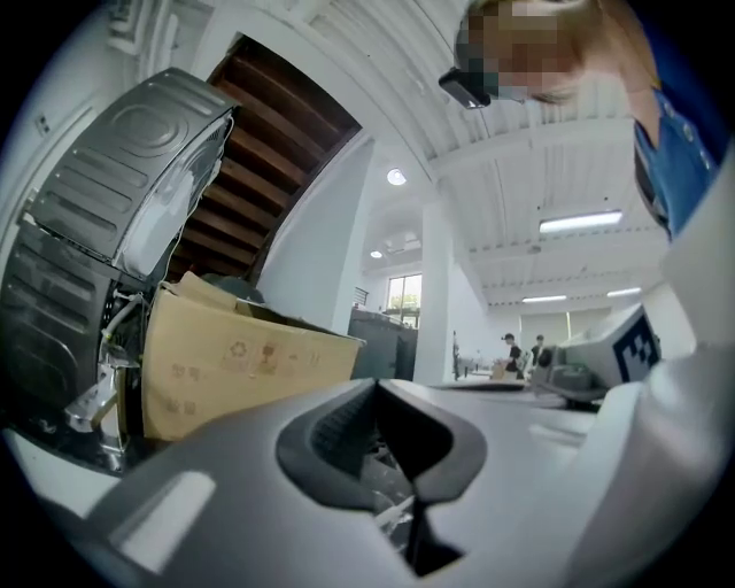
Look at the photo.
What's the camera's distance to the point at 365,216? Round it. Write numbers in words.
Ninety-eight centimetres.
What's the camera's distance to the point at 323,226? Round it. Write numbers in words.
One hundred eighteen centimetres.
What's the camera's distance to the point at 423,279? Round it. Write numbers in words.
One hundred fifty-three centimetres.
